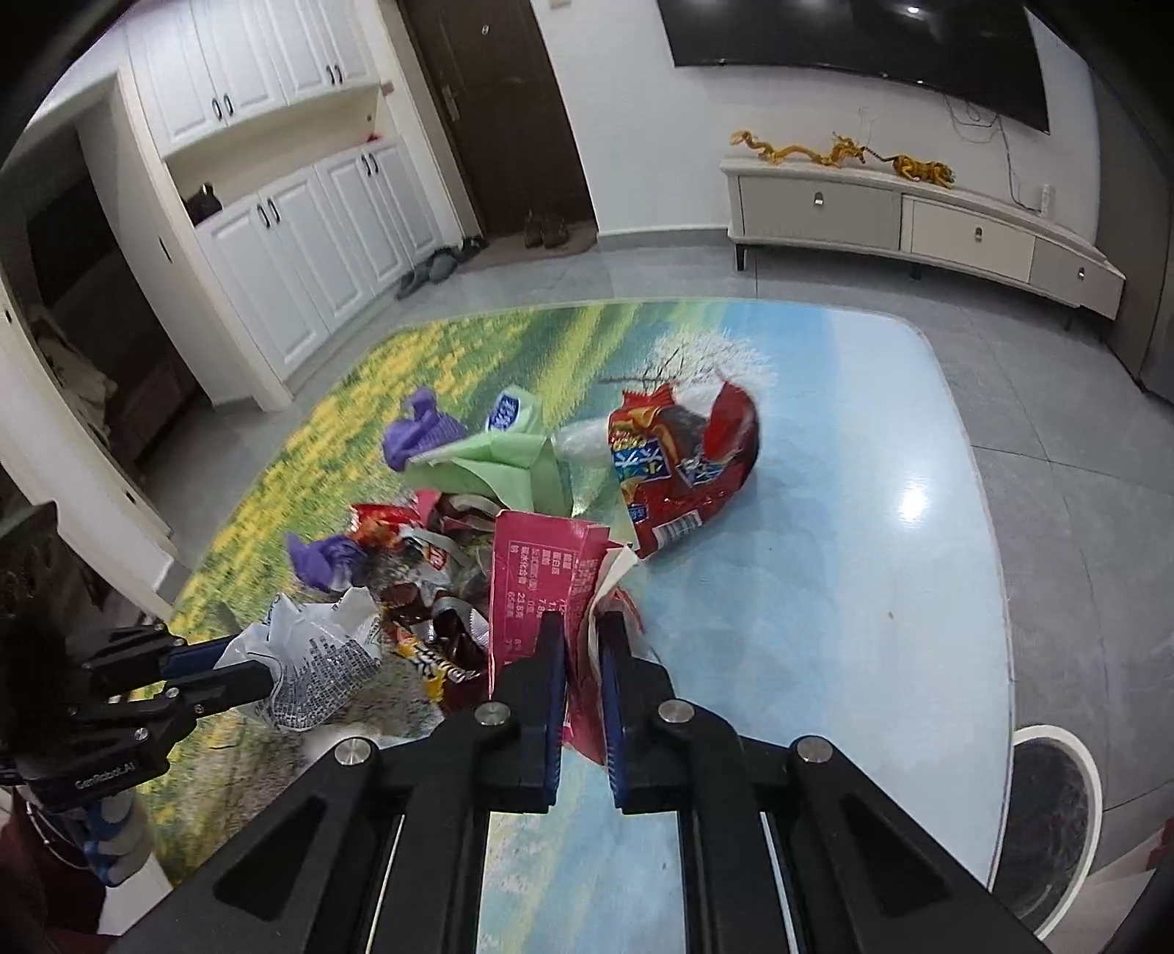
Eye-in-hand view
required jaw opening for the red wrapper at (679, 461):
6.2 cm
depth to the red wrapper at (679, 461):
17.9 cm
